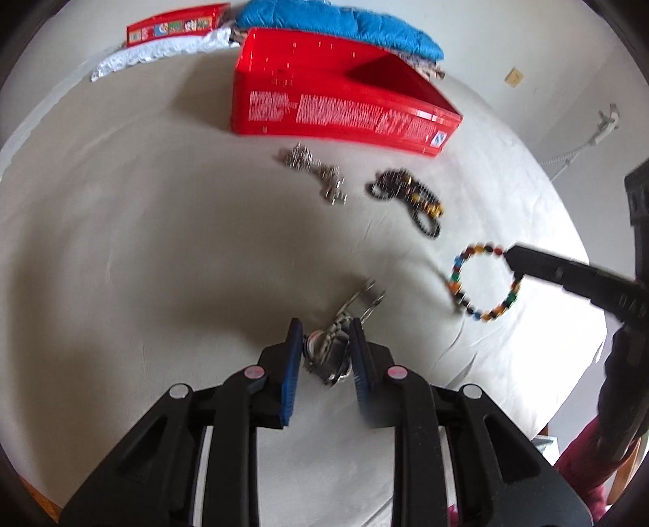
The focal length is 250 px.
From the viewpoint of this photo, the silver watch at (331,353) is 5.0 inches away.
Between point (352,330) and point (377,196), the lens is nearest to point (352,330).
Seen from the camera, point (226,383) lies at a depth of 2.8 inches.
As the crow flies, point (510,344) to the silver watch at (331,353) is 7.4 inches.
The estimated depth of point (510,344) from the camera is 7.3 inches.
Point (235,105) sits 7.0 inches from the camera.
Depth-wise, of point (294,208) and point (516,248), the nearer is point (516,248).
